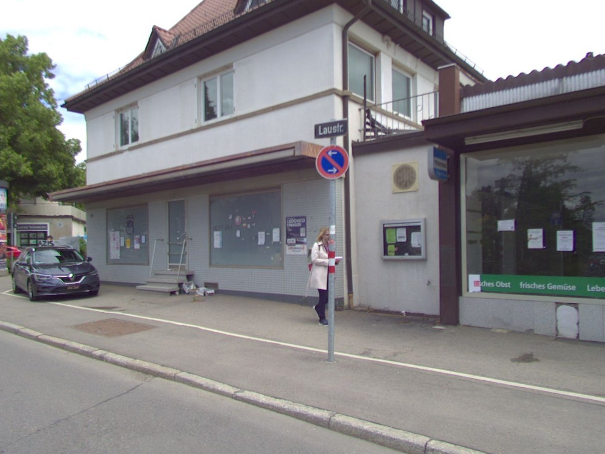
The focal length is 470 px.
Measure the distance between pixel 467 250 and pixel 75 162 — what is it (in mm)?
22740

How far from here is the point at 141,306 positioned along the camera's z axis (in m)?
10.9

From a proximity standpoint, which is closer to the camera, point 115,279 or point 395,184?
point 395,184

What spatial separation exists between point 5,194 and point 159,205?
438 inches

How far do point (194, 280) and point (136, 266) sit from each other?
3.00m

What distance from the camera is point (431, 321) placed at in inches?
343

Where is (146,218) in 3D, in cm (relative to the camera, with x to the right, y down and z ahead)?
(-483, -25, 1424)

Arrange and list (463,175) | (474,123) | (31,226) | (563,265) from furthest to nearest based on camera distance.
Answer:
1. (31,226)
2. (563,265)
3. (463,175)
4. (474,123)

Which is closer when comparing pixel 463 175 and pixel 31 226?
pixel 463 175

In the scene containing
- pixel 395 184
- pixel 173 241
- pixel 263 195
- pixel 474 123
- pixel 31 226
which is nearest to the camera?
pixel 474 123

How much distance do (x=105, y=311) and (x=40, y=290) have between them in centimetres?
303

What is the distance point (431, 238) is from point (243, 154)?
16.5ft

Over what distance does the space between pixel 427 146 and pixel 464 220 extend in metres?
1.94

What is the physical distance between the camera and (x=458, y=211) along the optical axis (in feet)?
27.6

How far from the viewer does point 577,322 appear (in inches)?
287

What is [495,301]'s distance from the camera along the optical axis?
801 centimetres

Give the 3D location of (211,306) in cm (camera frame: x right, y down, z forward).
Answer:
(-208, 175, 1052)

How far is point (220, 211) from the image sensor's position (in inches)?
489

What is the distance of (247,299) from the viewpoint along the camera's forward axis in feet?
36.9

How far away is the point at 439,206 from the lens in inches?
370

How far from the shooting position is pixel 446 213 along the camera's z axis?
932 cm

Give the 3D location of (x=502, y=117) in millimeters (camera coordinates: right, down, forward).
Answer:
(2788, -1486, 6870)

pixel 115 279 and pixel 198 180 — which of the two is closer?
pixel 198 180
